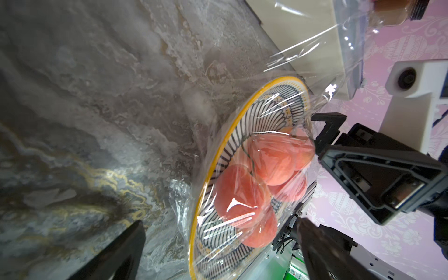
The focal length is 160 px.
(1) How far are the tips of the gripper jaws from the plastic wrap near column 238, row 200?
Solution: roughly 24 mm
